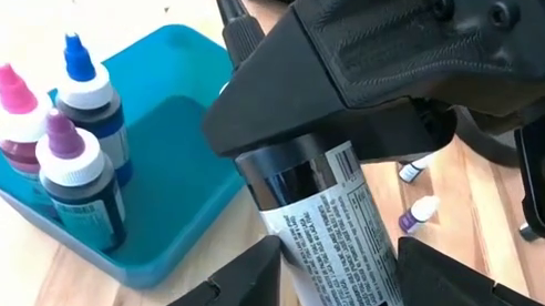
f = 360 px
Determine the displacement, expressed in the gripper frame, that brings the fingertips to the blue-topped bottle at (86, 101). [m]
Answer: Left: 0.137 metres, up: 0.035 metres, forward: 0.107 metres
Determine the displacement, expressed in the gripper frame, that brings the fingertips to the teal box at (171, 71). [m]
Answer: Left: 0.136 metres, up: 0.048 metres, forward: 0.236 metres
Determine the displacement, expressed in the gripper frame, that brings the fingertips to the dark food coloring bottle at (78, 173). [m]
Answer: Left: 0.124 metres, up: 0.005 metres, forward: 0.068 metres
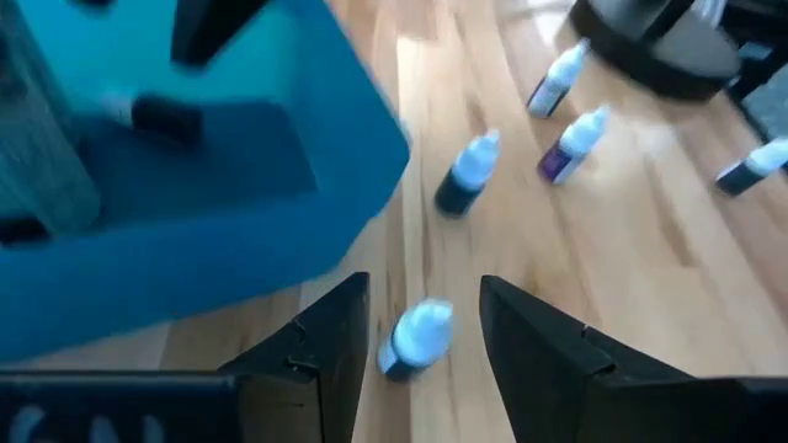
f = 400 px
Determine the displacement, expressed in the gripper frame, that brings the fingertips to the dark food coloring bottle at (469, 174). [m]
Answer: Right: 0.022 metres, up: 0.016 metres, forward: 0.078 metres
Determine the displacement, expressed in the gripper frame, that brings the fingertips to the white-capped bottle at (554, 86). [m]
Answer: Right: 0.089 metres, up: 0.052 metres, forward: 0.170 metres
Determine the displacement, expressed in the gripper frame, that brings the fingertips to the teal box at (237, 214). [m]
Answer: Left: 0.053 metres, up: 0.021 metres, forward: 0.005 metres
